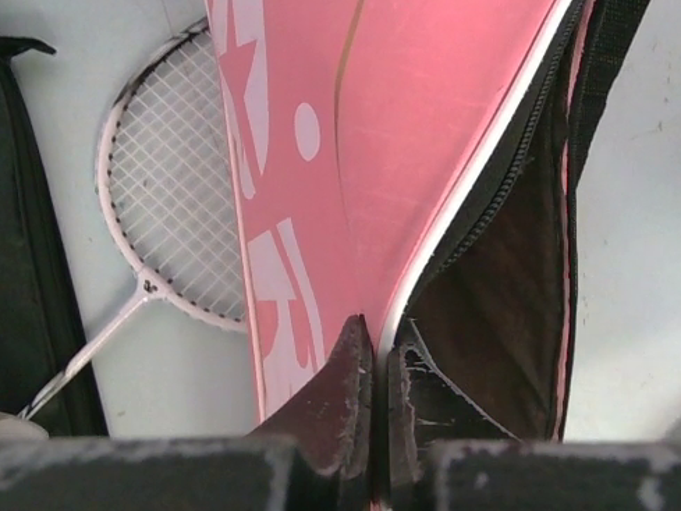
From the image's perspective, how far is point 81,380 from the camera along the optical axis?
1.164 feet

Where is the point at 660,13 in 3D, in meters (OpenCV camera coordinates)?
(0.239, -0.181, 0.426)

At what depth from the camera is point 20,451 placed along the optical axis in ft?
0.117

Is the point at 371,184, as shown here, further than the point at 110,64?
No

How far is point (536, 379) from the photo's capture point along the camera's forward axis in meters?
0.290

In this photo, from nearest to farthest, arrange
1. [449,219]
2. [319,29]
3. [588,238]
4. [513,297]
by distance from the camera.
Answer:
1. [449,219]
2. [319,29]
3. [513,297]
4. [588,238]

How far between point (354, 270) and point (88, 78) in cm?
30.5

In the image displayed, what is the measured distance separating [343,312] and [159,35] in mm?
304

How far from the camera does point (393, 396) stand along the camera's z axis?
0.095 m

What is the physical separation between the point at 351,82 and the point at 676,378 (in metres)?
0.366

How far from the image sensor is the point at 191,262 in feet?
1.213

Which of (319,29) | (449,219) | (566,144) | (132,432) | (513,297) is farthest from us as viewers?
(132,432)

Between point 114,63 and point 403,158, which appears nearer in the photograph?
point 403,158

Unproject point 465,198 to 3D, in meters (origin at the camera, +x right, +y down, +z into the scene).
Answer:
(0.026, -0.012, 0.124)

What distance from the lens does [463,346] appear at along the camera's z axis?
0.988 ft

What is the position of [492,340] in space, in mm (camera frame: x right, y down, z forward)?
(77, 43, 298)

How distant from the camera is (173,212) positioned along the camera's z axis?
37.2cm

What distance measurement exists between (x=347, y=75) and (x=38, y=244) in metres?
0.272

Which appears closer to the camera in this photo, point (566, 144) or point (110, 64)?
point (566, 144)

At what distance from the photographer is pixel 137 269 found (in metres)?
0.359

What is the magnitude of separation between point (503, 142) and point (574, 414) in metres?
0.316

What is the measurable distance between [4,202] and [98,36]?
4.54 inches

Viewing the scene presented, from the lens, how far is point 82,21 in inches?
14.95
